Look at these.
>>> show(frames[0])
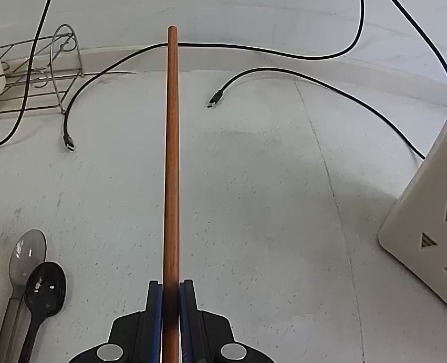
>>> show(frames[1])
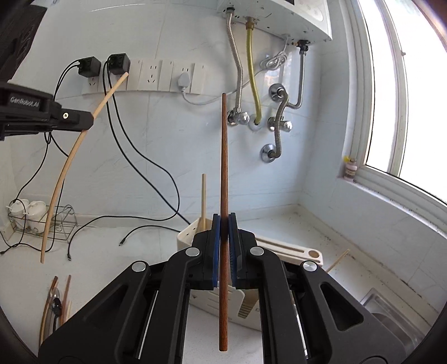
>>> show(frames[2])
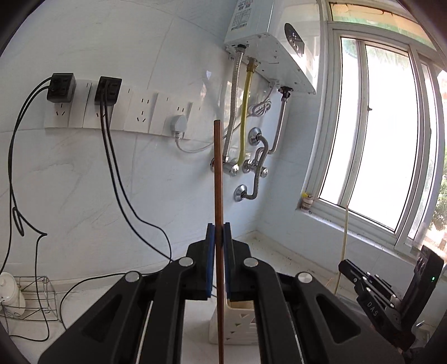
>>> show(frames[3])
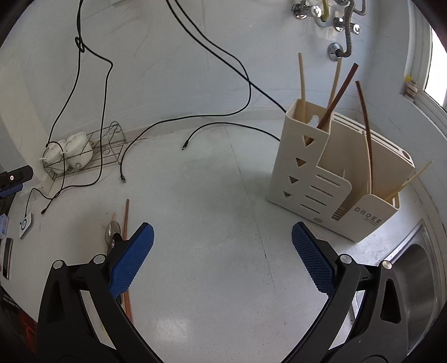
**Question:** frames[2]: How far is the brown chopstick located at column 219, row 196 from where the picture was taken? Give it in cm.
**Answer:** 13.3

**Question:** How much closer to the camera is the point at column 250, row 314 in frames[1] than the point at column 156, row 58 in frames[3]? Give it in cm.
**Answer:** 10.6

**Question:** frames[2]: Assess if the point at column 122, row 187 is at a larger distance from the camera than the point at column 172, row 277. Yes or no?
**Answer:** Yes.

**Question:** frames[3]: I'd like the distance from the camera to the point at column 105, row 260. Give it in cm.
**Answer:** 6.3

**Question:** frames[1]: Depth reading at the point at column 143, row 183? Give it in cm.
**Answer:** 45.7

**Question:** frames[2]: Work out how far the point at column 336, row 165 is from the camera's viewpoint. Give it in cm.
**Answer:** 63.8

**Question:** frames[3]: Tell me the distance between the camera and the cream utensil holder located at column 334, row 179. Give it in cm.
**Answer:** 18.7

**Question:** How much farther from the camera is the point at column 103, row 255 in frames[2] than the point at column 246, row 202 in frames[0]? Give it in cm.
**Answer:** 4.9

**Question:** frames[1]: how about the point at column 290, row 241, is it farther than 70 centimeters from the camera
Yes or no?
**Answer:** No.

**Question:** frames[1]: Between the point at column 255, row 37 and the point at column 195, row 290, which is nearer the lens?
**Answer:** point at column 195, row 290

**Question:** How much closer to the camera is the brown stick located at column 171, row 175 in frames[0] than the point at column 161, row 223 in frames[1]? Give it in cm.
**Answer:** 36.5

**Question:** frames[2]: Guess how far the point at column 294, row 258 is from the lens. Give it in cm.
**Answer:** 67.0

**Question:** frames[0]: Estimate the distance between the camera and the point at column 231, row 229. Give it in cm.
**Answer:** 26.0

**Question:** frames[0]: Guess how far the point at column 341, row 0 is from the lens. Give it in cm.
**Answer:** 35.8

